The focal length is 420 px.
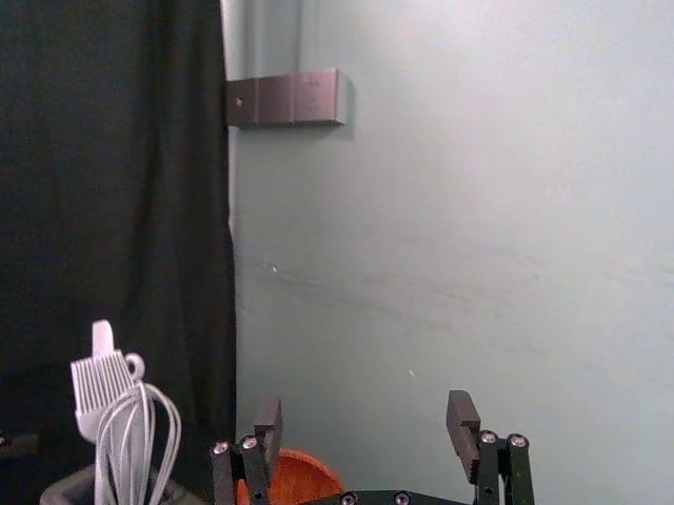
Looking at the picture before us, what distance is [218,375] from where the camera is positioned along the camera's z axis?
3.026 feet

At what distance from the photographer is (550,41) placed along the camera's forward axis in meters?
0.58

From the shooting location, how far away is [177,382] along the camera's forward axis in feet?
2.98

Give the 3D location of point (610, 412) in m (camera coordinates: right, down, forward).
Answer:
(0.394, 0.230, 0.590)

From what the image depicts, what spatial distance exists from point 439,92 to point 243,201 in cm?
46.0

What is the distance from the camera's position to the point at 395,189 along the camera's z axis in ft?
2.36

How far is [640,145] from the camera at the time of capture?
54.0 cm

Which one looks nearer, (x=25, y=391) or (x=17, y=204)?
(x=17, y=204)

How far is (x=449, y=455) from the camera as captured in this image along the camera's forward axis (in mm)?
725

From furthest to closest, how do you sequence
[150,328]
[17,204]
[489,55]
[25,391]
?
[150,328] → [25,391] → [17,204] → [489,55]

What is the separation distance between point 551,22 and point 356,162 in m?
0.35

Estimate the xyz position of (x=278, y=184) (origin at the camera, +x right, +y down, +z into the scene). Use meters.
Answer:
(-0.118, -0.141, 0.846)

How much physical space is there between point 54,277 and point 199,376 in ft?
1.17

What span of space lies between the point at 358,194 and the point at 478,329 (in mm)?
312

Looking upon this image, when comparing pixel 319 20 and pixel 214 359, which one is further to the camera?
pixel 214 359

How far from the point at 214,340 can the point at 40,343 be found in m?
0.32

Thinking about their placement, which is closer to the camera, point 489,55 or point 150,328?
point 489,55

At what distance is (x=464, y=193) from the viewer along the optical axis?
2.164ft

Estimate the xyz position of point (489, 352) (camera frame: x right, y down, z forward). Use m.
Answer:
(0.247, 0.161, 0.669)

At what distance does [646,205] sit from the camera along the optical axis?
543mm

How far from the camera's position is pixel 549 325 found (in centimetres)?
61.8

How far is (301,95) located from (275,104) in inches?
2.45

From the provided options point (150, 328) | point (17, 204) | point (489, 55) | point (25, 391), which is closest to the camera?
point (489, 55)
